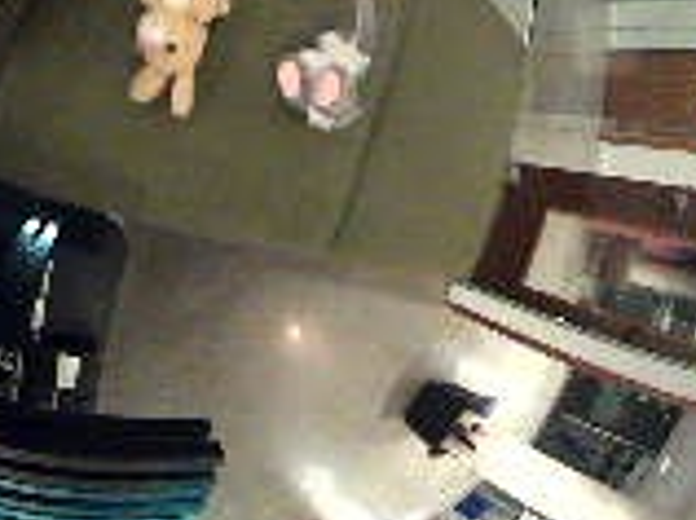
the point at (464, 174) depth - 0.792 m.
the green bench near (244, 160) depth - 0.434 m.
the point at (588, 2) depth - 1.467 m.
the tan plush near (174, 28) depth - 0.243 m.
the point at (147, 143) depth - 0.343 m.
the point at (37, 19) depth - 0.197 m.
